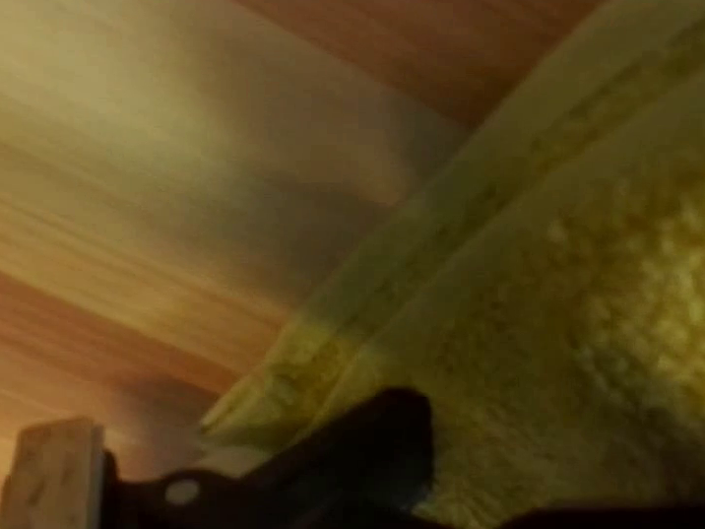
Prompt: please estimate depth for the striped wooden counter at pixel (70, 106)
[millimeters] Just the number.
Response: 114

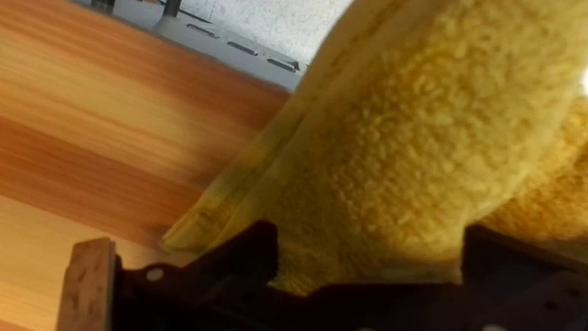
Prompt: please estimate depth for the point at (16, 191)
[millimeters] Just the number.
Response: 132

